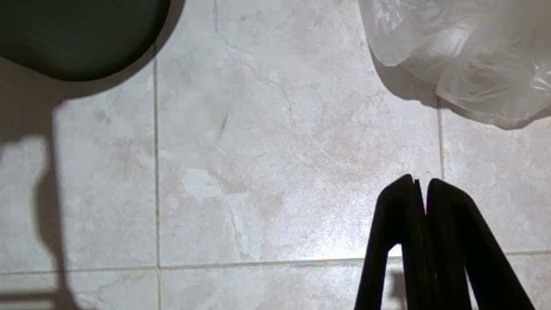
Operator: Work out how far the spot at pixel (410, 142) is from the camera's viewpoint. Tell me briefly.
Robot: I'd say 23.9 in.
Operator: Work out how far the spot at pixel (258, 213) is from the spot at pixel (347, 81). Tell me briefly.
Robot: approx 6.7 in
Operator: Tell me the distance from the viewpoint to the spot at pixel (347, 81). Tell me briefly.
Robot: Close to 24.9 in.
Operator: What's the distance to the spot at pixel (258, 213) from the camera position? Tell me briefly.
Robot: The depth is 24.7 in.
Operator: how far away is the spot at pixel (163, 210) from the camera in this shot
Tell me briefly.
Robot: 25.5 in or so.
